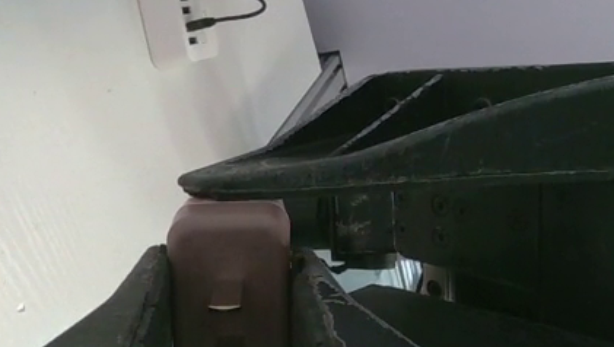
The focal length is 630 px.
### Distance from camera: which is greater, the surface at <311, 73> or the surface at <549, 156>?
the surface at <311, 73>

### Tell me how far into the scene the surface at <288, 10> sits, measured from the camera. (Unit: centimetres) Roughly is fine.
70 cm

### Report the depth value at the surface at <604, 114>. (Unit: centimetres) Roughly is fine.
14 cm

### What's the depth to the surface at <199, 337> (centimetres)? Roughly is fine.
13 cm

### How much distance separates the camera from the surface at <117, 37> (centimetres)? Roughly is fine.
42 cm

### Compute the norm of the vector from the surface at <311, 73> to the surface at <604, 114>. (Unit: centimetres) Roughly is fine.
62 cm

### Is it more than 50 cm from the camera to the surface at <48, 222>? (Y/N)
N

